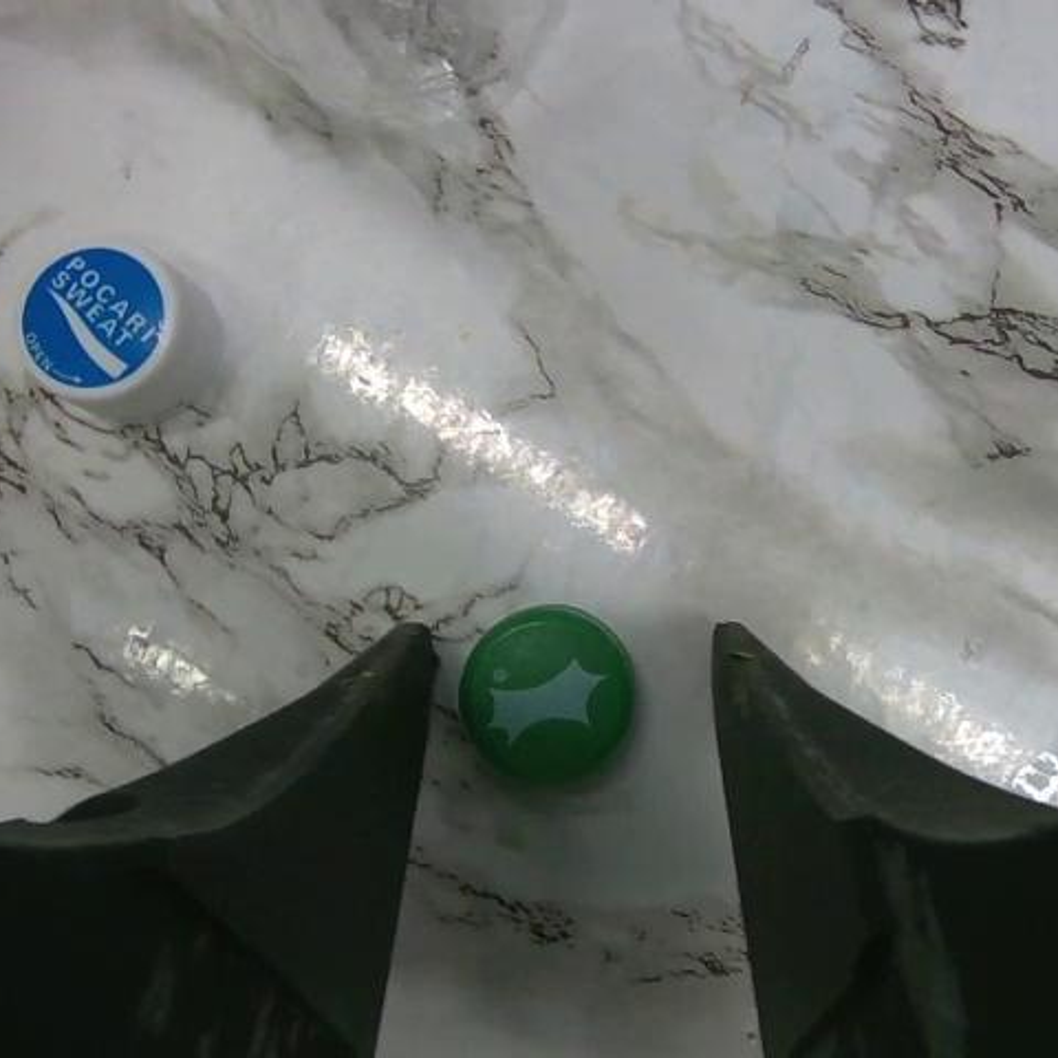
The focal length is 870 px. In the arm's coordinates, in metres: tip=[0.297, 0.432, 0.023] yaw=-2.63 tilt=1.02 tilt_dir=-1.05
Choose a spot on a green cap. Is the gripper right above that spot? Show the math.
Green cap: at (547, 693)
Spot straight below the gripper: (570, 648)
Offset right in the picture ~ -0.003 m
Offset up in the picture ~ -0.007 m
Picture right, in the arm's axes = (cos(yaw), sin(yaw)) = (cos(-2.63), sin(-2.63)) = (-0.872, -0.490)
Picture up, in the arm's axes = (-sin(yaw), cos(yaw)) = (0.490, -0.872)
Move = offset right * picture right + offset up * picture up = -0.003 * (-0.872, -0.490) + (-0.007) * (0.490, -0.872) = (-0.001, 0.008) m
Target = tip + move = (0.297, 0.432) + (-0.001, 0.008) = (0.296, 0.440) m
Distance to move = sqrt((-0.001)**2 + 0.008**2) = 0.008 m
Lined up (within 0.02 m)? 0.008 < 0.02, so yes
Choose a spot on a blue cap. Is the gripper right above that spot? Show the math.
Blue cap: at (106, 331)
Spot straight below the gripper: (570, 648)
Offset right in the picture ~ -0.078 m
Offset up in the picture ~ 0.054 m
Picture right, in the arm's axes = (cos(yaw), sin(yaw)) = (cos(-2.63), sin(-2.63)) = (-0.872, -0.490)
Picture up, in the arm's axes = (-sin(yaw), cos(yaw)) = (0.490, -0.872)
Move = offset right * picture right + offset up * picture up = -0.078 * (-0.872, -0.490) + 0.054 * (0.490, -0.872) = (0.094, -0.009) m
Target = tip + move = (0.297, 0.432) + (0.094, -0.009) = (0.391, 0.423) m
Distance to move = sqrt(0.094**2 + (-0.009)**2) = 0.094 m
Lined up (within 0.02 m)? 0.094 >= 0.02, so no
